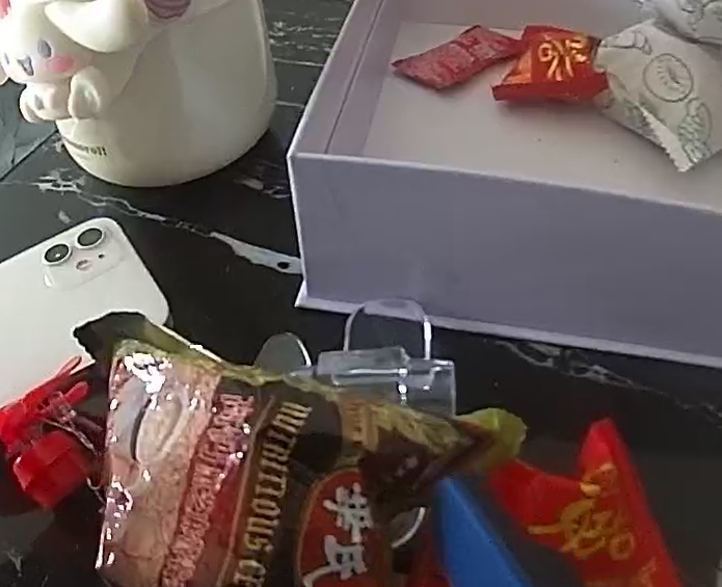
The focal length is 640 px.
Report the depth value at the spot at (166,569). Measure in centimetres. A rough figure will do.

11

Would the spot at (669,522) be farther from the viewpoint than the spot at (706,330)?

nope

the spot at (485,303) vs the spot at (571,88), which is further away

spot at (571,88)

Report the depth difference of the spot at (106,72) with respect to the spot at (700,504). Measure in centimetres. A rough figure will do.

3

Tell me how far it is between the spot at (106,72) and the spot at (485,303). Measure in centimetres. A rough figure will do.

14

